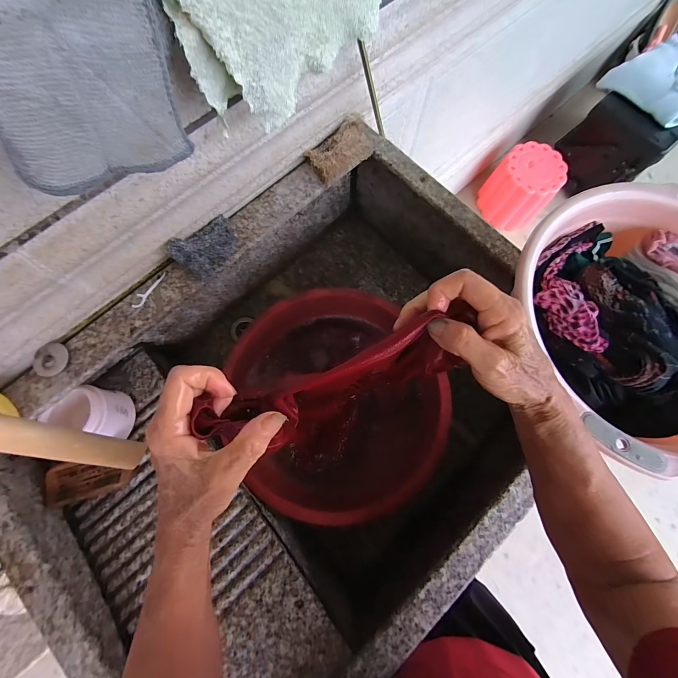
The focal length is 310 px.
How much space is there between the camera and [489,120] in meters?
0.965

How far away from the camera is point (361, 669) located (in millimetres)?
352

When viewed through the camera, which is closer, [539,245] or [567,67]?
[539,245]

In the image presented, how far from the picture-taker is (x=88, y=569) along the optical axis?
0.436 m

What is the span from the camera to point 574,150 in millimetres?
1194

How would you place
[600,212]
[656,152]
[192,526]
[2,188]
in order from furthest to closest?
[656,152] → [600,212] → [2,188] → [192,526]

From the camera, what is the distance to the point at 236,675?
38.4cm

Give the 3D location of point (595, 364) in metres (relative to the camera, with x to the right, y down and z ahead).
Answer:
(0.293, 0.029, 0.357)

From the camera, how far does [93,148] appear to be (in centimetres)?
25.1

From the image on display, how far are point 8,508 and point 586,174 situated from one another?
1.794 m

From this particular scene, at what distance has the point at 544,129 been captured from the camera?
1.347 metres

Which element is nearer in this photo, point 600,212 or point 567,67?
point 600,212

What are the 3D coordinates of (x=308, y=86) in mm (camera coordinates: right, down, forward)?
(-41, -331, 409)

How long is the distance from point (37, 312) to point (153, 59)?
335 millimetres

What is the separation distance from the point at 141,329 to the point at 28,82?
31.5 centimetres

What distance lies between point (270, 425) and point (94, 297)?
38.5 centimetres

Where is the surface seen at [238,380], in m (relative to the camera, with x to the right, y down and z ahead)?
(-0.173, 0.071, 0.541)

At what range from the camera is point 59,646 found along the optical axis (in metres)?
0.360

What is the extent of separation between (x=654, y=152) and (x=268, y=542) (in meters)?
1.570

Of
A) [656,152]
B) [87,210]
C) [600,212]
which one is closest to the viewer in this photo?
[87,210]

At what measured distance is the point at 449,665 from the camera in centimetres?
36.2

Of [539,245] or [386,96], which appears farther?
[386,96]

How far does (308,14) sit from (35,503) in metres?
0.686
